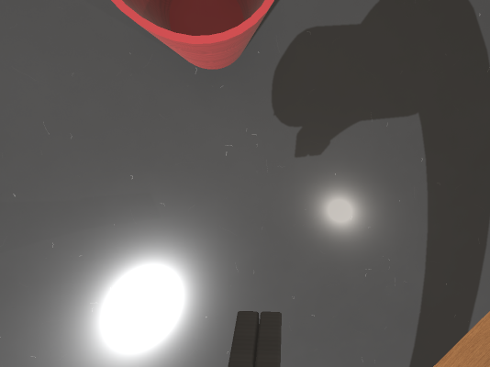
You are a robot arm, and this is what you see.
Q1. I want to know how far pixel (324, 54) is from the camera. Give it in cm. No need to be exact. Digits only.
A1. 21

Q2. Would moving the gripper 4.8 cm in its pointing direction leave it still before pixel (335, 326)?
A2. Yep.

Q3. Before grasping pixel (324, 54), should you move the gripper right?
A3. Yep.

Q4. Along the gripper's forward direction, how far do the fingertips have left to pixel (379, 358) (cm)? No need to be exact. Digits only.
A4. 8

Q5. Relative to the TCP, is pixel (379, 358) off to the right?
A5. Yep.

